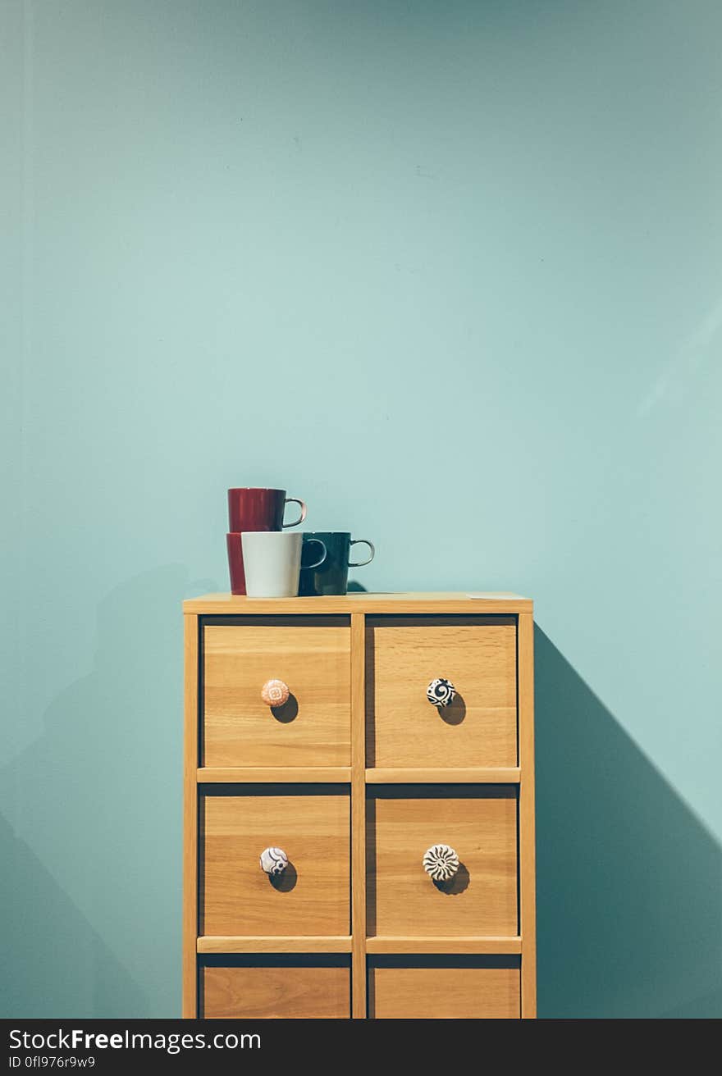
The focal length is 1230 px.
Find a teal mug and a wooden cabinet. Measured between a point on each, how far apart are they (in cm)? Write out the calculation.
Teal mug: pixel (331, 562), depth ≈ 174.1 cm
Wooden cabinet: pixel (360, 809), depth ≈ 163.9 cm
Offset across the image ≈ 33.1 cm
Depth offset = 174.1 - 163.9 = 10.2 cm
Total distance = √(offset across the image² + depth offset²) = √(33.1² + 10.2²) = 34.6 cm
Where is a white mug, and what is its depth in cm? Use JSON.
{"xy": [275, 562], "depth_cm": 168.8}
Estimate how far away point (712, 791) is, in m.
1.959
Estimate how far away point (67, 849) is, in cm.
196.6
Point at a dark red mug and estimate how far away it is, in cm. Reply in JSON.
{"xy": [259, 510], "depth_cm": 174.8}
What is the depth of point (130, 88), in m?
1.974
